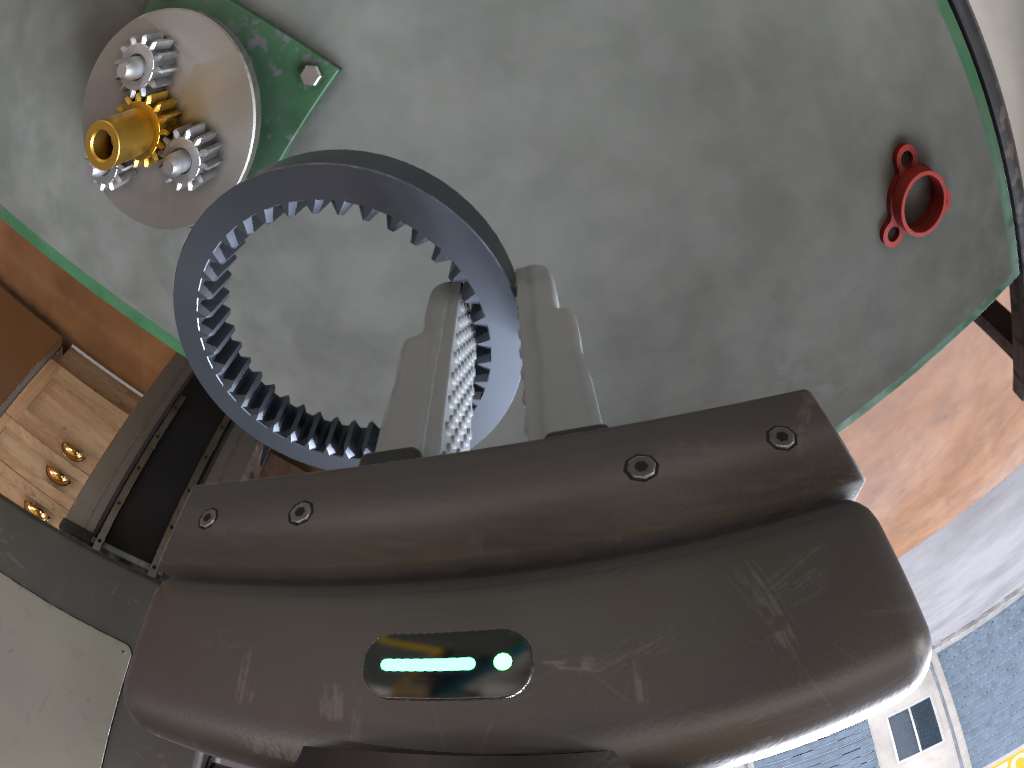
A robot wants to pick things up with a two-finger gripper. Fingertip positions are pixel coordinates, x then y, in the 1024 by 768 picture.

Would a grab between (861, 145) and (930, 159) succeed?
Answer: No

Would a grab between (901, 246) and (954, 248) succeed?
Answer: No

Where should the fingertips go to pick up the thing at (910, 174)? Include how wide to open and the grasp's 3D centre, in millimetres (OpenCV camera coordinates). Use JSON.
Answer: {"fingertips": [[901, 256], [926, 148]], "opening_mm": 88, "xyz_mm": [295, -132, 237]}

